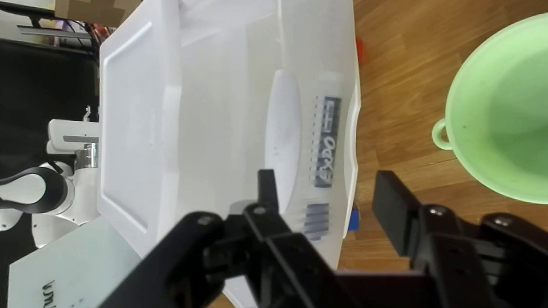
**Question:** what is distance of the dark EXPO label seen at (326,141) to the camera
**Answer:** In camera coordinates, the dark EXPO label seen at (326,141) has a depth of 9.6 inches.

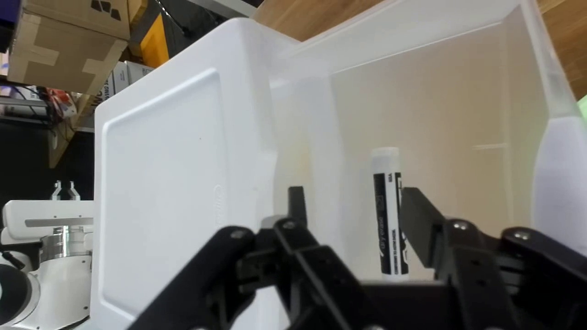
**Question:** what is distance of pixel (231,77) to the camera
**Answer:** In camera coordinates, pixel (231,77) has a depth of 9.3 inches.

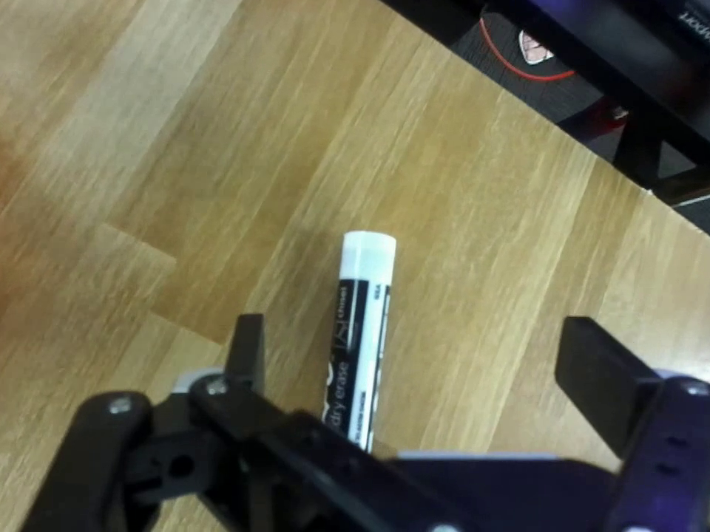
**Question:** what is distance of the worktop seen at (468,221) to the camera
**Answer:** In camera coordinates, the worktop seen at (468,221) has a depth of 8.7 inches.

